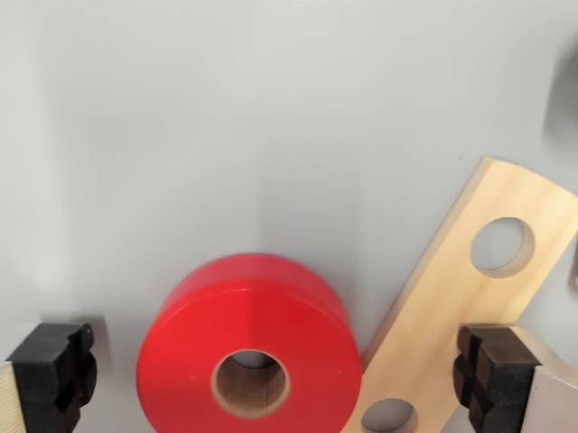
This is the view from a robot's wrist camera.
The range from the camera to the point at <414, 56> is 0.09m.
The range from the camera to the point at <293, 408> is 0.10m.
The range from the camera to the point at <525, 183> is 0.10m.
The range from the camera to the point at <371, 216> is 0.10m.
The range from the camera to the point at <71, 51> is 0.09m.
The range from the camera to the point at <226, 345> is 0.09m.
